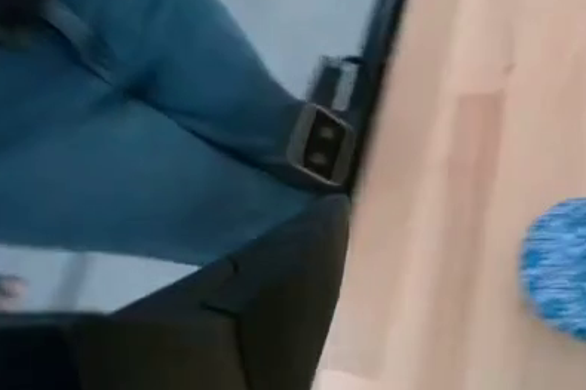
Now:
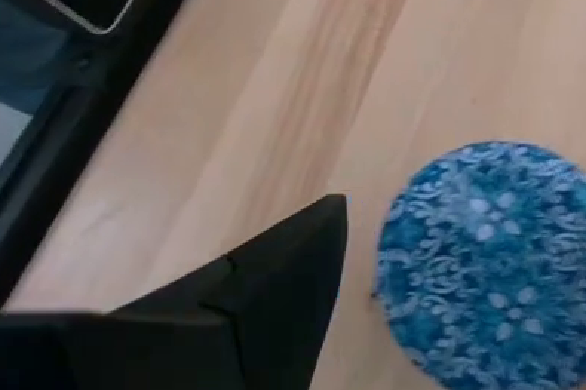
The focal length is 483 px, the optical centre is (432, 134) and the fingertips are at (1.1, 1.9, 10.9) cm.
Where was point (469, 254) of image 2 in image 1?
[569, 264]
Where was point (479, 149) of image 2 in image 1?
[564, 205]
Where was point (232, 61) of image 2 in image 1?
[406, 185]
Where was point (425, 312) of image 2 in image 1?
[553, 298]
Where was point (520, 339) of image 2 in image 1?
out of view
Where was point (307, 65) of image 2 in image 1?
[452, 178]
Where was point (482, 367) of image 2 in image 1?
out of view
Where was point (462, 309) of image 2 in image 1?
[572, 293]
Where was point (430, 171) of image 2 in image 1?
[539, 222]
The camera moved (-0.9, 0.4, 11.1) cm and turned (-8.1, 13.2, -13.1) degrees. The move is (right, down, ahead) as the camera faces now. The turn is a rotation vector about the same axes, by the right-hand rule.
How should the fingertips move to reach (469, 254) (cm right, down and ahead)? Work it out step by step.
Same point in image 1: (569, 264)
Lens distortion: small
Corrected for the turn = (569, 264) rotated by (8.1, -13.2, 13.1) degrees = (430, 204)
Shift in y = 204 - 254 = -50 px
Pixels from centre = 204 - 134 = 70 px
Depth = (focal length × move down - pixels from centre × move ahead) / shift = (483 × 0.4 - 70 × 11.1) / (-50) = (193.2 - 777) / (-50) = -583.8 / (-50) = 11.7 cm
Right of the camera = (x - centre x) × depth / focal length = (469 - 432) × 11.7 / 483 = 0.9 cm
Down from the camera = (y - centre y) × depth / focal length = (254 - 134) × 11.7 / 483 = 2.9 cm
From the fingertips = (right, down, depth) - fingertips = (0.9, 2.9, 11.7) - (1.1, 1.9, 10.9) = (-0.2, 1.0, 0.8) cm
Between the fingers? maybe
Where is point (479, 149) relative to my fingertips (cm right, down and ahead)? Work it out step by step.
Same point in image 1: (564, 205)
Lens distortion: too large to triangulate
Depth ≈ 12.3 cm
Right of the camera = (x - centre x) × depth / focal length = (479 - 432) × 12.3 / 483 = 1.2 cm
Down from the camera = (y - centre y) × depth / focal length = (149 - 134) × 12.3 / 483 = 0.4 cm
From the fingertips = (right, down, depth) - fingertips = (1.2, 0.4, 12.3) - (1.1, 1.9, 10.9) = (0.1, -1.5, 1.4) cm
Between the fingers? no
